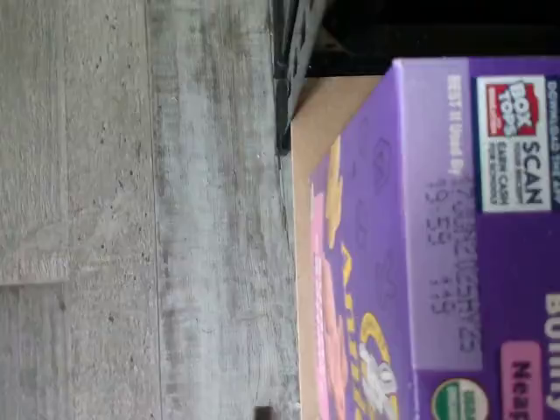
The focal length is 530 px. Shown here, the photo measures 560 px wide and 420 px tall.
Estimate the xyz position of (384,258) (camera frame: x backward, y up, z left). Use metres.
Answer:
(-0.111, -0.008, -0.021)

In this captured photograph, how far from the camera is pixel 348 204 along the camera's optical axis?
0.149m

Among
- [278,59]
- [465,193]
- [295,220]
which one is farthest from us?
[278,59]

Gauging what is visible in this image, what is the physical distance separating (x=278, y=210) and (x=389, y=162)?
0.871ft

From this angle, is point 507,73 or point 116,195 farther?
point 116,195

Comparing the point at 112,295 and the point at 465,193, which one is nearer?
the point at 465,193

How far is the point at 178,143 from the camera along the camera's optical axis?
36.5 centimetres

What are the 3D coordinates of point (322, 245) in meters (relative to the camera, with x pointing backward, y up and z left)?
(-0.212, -0.010, -0.014)

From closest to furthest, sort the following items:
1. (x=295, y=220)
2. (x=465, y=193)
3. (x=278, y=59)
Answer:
(x=465, y=193), (x=295, y=220), (x=278, y=59)

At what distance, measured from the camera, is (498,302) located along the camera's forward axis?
95 millimetres

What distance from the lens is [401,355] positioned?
0.336 ft

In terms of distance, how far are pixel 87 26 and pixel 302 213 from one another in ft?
0.676

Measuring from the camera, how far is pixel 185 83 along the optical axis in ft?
1.207

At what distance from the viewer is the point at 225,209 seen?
1.199 ft

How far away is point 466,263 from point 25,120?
343 millimetres

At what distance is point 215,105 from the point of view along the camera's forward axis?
36.9cm

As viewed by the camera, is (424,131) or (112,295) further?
(112,295)

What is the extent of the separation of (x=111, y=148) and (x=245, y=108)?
0.314 feet

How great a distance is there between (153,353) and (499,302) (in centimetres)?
30.0

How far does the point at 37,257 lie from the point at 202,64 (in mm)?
172

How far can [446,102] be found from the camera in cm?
9.6

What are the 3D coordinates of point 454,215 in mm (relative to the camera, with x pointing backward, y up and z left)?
(-96, 1, -30)

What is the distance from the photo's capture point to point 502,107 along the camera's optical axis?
9.6cm
